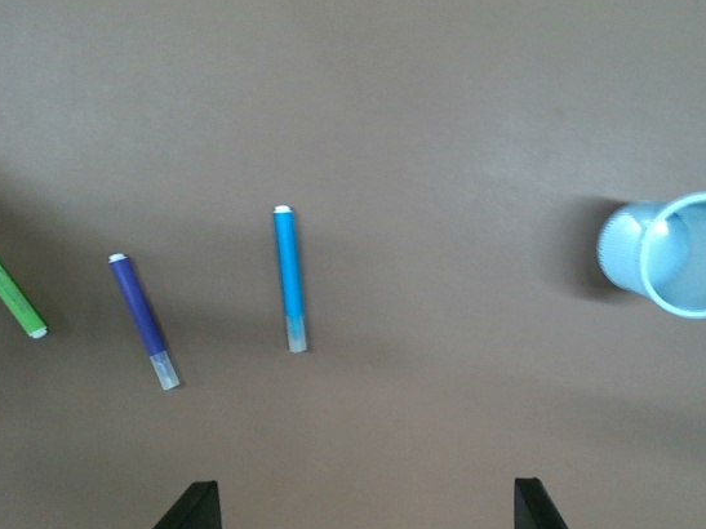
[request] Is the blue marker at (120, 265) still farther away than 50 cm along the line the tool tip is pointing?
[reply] No
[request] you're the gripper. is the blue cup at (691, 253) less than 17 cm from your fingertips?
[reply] No
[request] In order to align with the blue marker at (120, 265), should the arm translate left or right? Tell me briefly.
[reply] Left, judging by the image.
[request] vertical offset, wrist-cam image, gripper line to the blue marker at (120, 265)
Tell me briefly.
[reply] About 6.4 cm up.
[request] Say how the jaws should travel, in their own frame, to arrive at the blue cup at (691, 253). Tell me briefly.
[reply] You'd move 26.7 cm right, 7.4 cm up and 27.7 cm forward.
